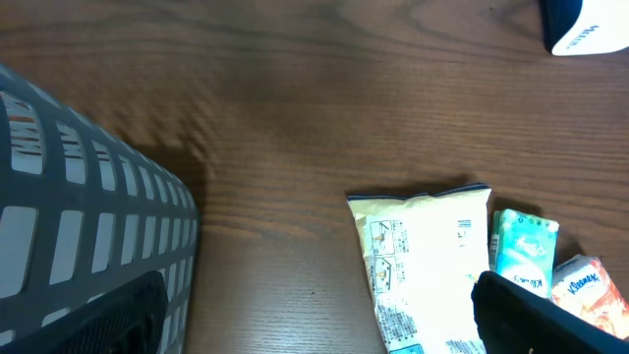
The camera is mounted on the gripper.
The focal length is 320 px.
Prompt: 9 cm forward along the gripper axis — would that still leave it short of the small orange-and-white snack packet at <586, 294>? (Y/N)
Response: Y

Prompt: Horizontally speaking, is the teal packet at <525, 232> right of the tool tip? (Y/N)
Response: Y

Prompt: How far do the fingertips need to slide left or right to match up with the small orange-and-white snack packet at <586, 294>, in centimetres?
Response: 24.8 cm to the right

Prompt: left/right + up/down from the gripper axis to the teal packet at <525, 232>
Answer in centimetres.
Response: 19.5 cm to the right and 10.4 cm down

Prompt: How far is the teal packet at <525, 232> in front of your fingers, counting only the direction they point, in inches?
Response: roughly 6.8 in

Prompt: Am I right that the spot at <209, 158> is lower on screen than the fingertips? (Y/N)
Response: N

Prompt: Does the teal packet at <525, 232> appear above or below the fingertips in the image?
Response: above

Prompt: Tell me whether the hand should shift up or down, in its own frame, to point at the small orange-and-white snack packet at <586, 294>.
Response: down

